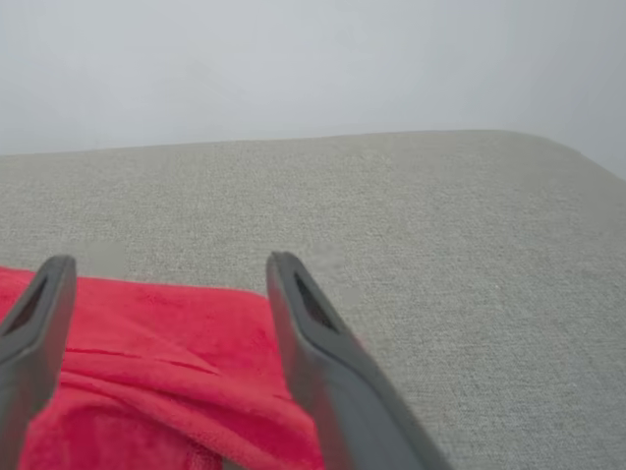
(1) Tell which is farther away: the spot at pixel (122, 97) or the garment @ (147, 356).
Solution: the spot at pixel (122, 97)
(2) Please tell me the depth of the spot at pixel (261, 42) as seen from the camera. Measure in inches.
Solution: 22.4 inches
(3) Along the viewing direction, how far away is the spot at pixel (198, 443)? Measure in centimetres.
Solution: 17.1 centimetres
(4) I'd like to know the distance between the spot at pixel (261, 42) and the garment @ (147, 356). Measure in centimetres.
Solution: 47.9 centimetres
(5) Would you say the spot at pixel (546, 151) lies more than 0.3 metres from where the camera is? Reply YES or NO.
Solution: YES
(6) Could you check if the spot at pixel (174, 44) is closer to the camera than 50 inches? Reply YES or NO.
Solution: YES
